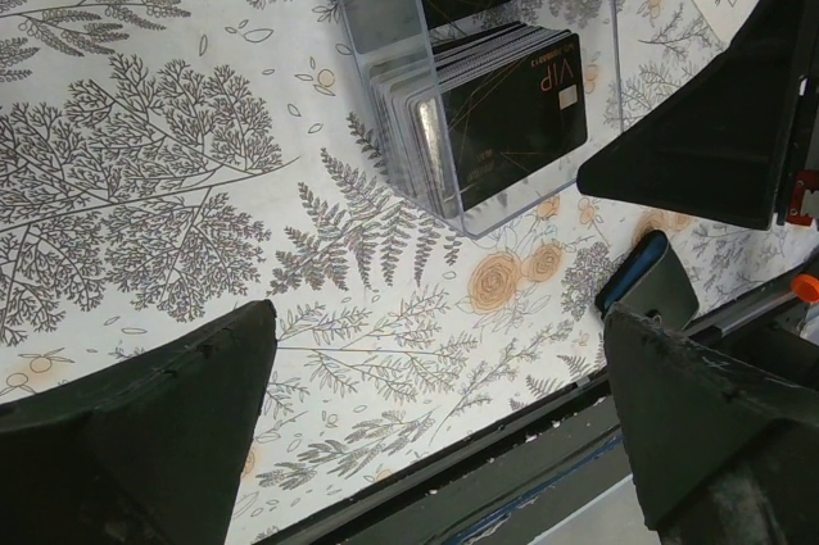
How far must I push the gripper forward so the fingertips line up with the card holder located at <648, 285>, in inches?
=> Around 6.2 in to go.
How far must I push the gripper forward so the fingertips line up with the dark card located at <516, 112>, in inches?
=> Around 4.3 in to go.
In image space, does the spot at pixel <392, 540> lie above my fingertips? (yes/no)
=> No.
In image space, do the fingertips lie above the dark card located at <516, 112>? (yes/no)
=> No.
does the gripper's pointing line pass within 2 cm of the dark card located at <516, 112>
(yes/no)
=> no
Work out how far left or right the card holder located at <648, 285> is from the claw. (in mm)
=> Approximately 155 mm to the right.
